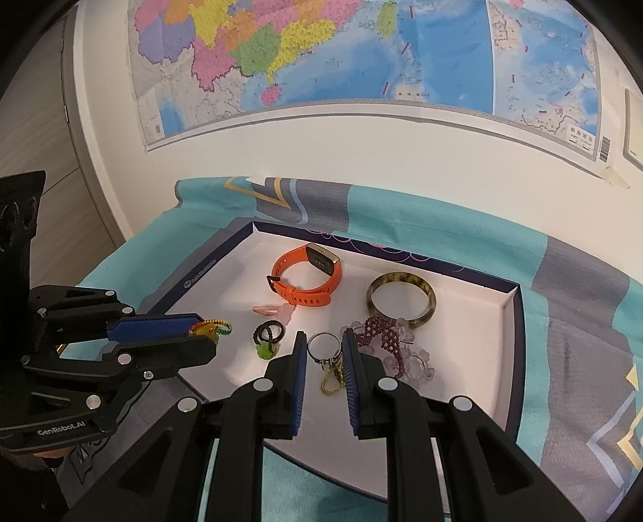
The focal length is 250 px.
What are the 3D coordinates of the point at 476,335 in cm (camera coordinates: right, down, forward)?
(12.7, 4.7, 17.1)

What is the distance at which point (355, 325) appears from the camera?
192mm

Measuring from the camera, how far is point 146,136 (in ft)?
1.520

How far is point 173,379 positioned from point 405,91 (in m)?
0.357

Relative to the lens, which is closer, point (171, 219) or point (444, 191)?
point (444, 191)

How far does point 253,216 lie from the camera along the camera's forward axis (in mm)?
395

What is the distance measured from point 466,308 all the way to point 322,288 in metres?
0.130

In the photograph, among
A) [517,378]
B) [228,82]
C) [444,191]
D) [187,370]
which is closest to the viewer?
[517,378]

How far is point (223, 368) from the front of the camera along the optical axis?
177 mm

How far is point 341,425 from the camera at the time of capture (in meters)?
0.139

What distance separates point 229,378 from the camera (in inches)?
6.70

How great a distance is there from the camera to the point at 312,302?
8.24 inches

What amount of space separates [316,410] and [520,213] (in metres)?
0.284

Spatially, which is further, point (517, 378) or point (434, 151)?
point (434, 151)

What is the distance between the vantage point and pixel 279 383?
0.083 metres

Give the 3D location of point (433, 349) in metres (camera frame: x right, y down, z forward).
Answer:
(0.085, 0.055, 0.170)

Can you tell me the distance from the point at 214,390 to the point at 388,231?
253mm

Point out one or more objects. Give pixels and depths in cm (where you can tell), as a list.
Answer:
- watch (307,276): 24.4 cm
- gold chain (325,386)
